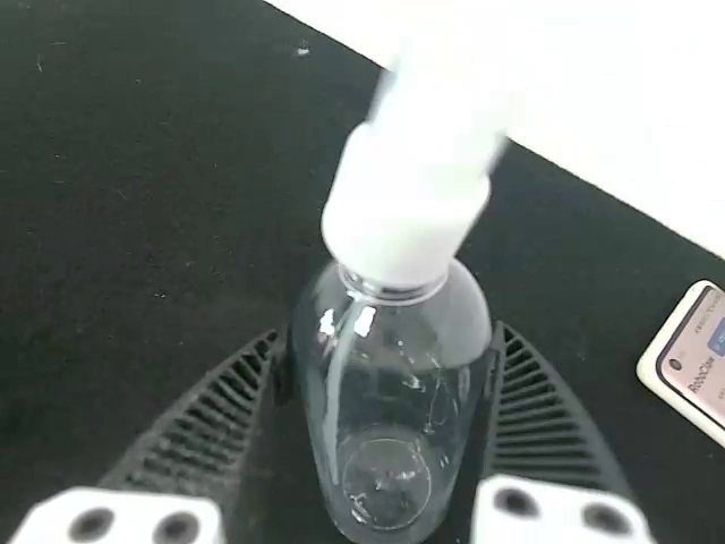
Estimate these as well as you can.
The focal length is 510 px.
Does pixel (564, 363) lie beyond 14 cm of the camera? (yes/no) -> Yes
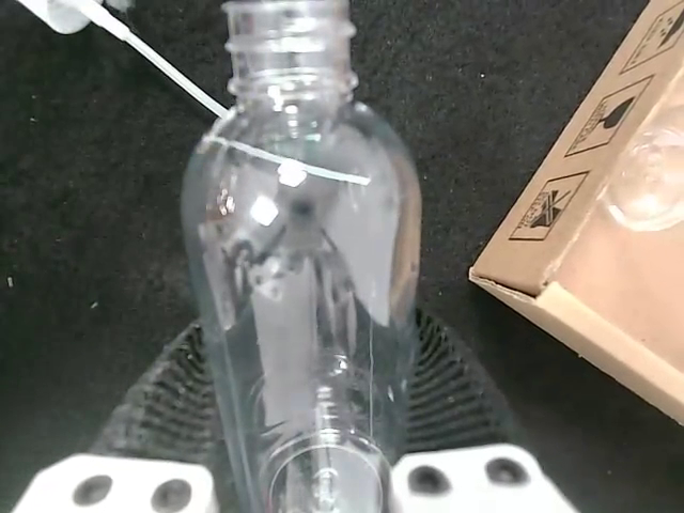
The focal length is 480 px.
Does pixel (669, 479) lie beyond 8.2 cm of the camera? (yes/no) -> Yes
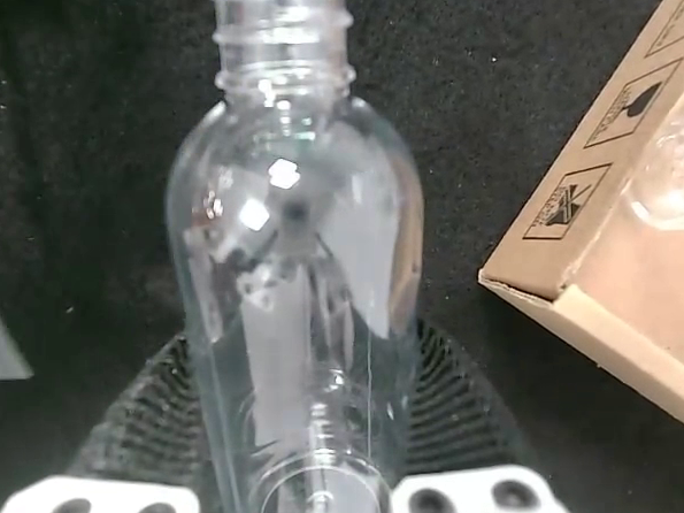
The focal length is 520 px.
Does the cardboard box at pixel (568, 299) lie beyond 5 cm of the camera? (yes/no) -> Yes
